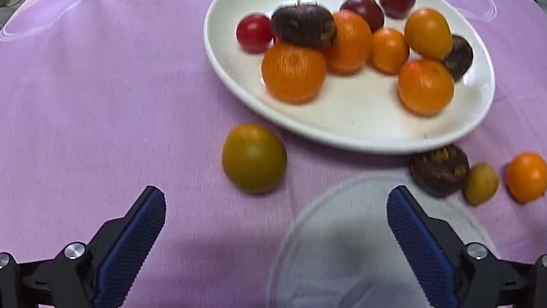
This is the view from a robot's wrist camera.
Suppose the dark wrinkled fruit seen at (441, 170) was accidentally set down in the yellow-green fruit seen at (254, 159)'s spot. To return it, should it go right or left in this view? Right.
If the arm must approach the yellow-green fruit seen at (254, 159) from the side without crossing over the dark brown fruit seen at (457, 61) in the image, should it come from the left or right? Left.
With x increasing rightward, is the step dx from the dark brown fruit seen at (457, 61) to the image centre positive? No.
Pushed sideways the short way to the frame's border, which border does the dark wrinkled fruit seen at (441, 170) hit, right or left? Right.
